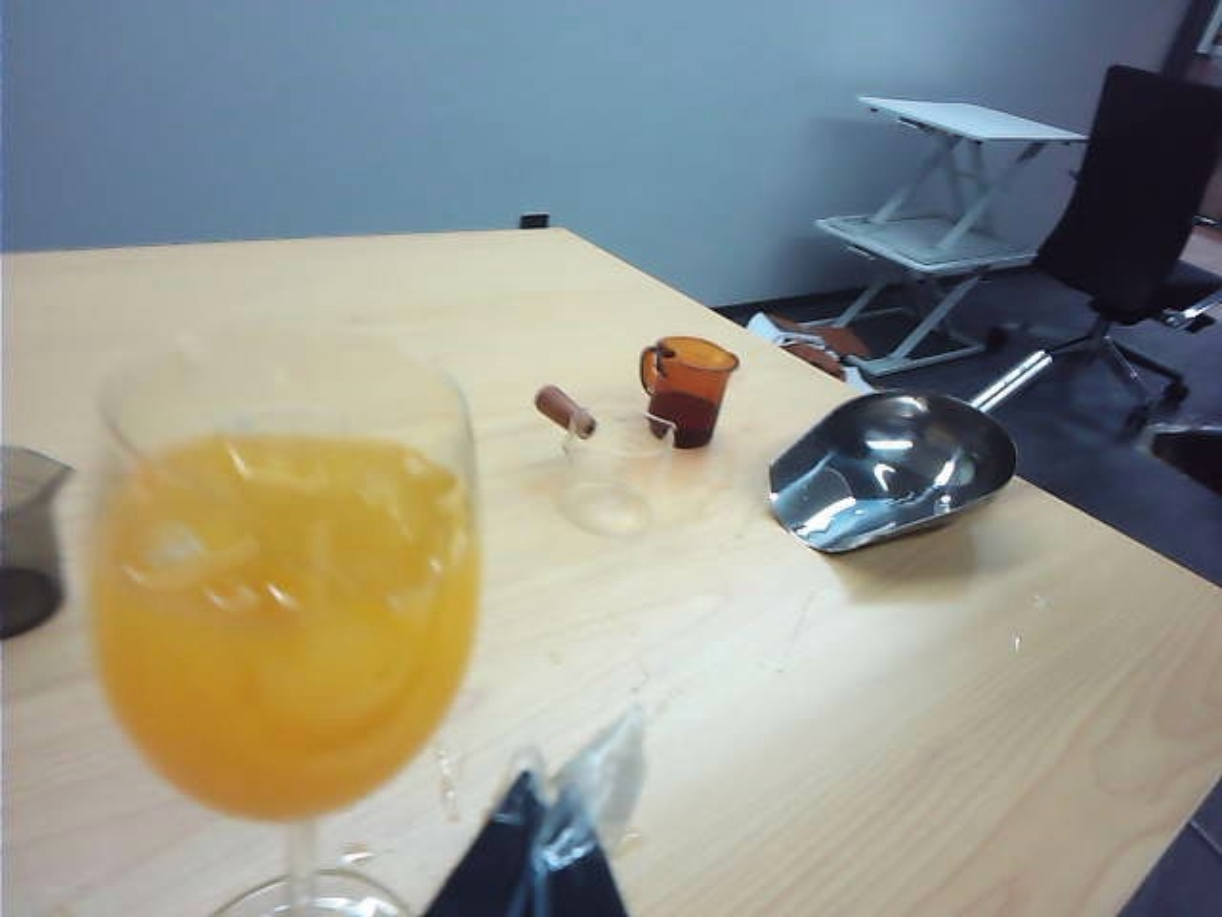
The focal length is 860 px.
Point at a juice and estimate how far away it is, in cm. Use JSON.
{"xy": [287, 581], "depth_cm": 15.9}
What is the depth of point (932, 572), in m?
0.516
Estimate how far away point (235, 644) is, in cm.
15.5
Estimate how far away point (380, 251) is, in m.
0.838
